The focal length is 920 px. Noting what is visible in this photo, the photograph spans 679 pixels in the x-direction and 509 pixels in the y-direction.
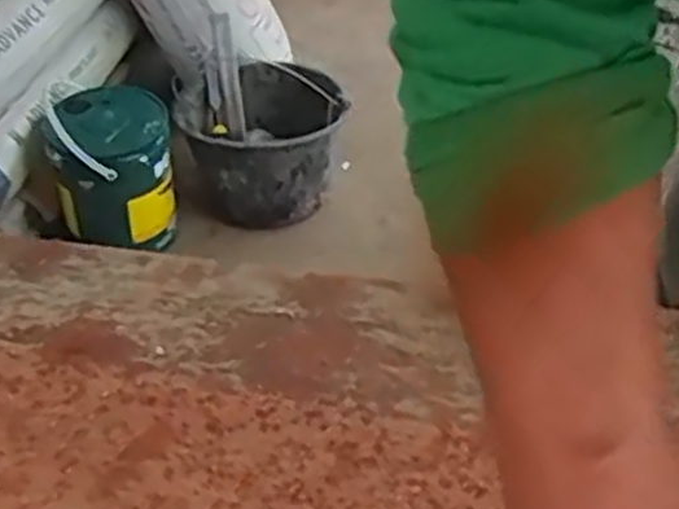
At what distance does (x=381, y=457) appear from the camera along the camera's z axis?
481 millimetres

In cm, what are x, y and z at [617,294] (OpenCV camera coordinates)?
(8.7, 1.2, 29.1)

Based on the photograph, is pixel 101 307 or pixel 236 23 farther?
pixel 236 23

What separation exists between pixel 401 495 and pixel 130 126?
908 millimetres

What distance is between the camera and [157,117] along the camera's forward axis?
50.26 inches

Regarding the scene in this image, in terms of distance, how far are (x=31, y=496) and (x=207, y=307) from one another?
153 millimetres

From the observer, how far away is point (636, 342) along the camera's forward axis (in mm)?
290

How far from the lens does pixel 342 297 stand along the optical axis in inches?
22.45

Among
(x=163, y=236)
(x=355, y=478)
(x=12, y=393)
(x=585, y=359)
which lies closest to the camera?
(x=585, y=359)

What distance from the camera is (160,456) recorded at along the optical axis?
0.486 m

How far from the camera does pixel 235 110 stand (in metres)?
1.487

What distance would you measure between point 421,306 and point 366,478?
0.425 ft

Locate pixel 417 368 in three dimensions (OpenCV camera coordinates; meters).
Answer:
(0.044, 0.064, 0.528)

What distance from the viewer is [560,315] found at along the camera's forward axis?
0.295 m

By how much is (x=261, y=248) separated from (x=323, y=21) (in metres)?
0.727

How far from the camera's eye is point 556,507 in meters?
0.294

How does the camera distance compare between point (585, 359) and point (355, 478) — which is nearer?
point (585, 359)

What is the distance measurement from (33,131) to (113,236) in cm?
18.9

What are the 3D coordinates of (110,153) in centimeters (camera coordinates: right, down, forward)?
(-31.6, -14.0, 125.0)

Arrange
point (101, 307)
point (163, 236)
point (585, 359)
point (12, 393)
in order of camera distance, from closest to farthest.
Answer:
point (585, 359) < point (12, 393) < point (101, 307) < point (163, 236)

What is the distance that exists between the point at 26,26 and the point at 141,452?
0.952 meters

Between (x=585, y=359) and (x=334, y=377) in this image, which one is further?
(x=334, y=377)

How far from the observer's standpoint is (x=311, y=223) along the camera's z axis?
59.03 inches
